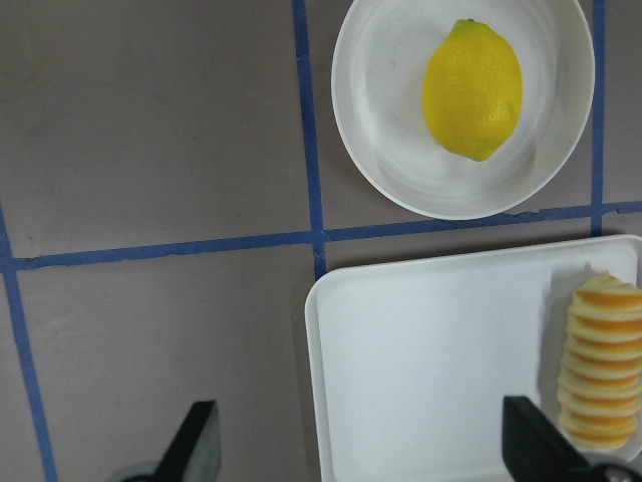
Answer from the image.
gripper aim correction toward the bowl at 388,40 (m):
0.036 to the right, 0.183 up
sensor-to-bowl at 388,40 distance (m):
0.343
